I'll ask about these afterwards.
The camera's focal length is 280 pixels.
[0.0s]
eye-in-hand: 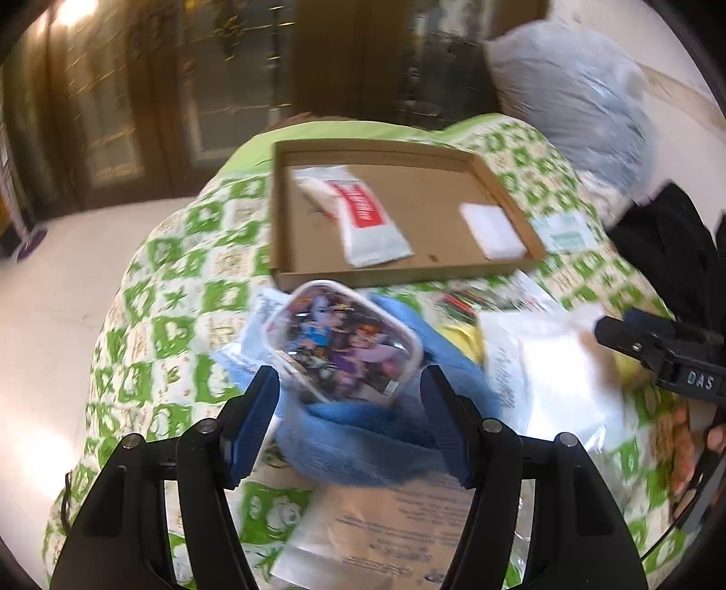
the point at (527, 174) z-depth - 35.5 cm
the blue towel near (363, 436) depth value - 12.4 cm
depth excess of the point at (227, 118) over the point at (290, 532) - 80.9 cm
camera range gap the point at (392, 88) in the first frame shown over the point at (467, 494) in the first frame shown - 73.1 cm
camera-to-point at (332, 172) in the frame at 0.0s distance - 28.0 cm
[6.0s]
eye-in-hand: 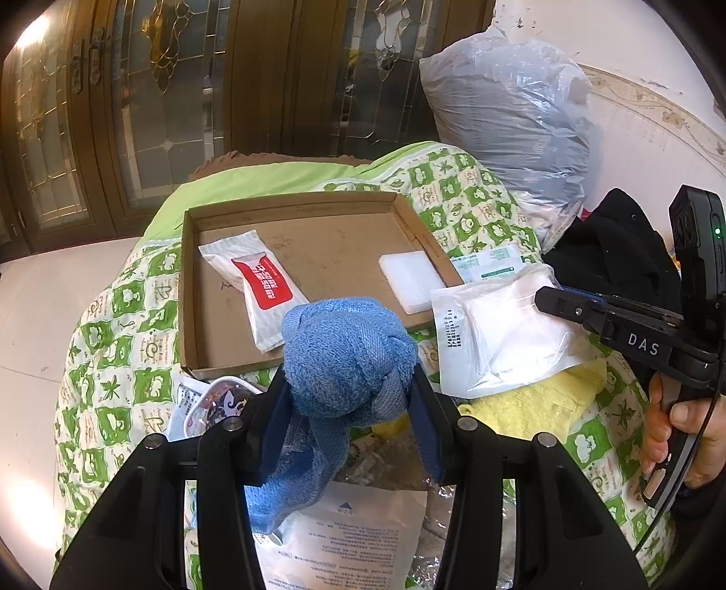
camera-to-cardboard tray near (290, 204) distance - 34.4 cm
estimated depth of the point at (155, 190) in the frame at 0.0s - 112.7 cm
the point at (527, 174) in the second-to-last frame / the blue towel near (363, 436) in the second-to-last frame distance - 45.0 cm
